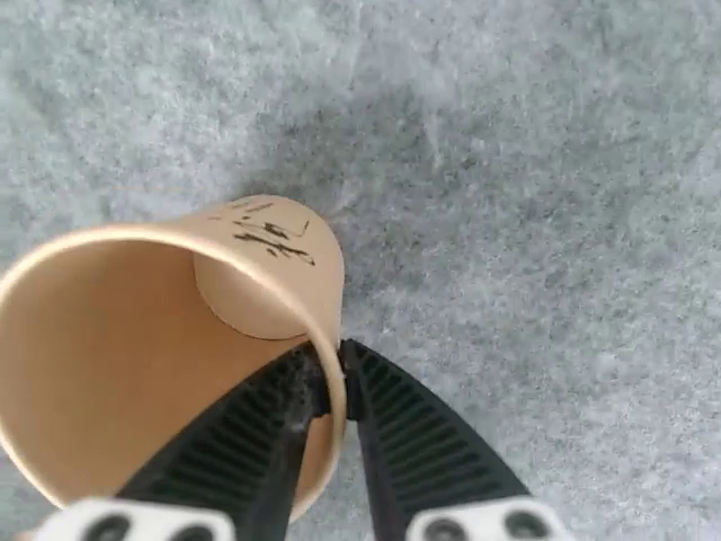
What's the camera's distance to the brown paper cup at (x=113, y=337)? approximately 14.8 centimeters
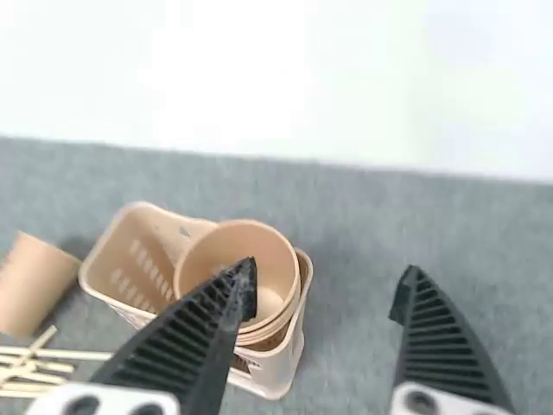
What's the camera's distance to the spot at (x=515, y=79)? approximately 39.8 centimeters
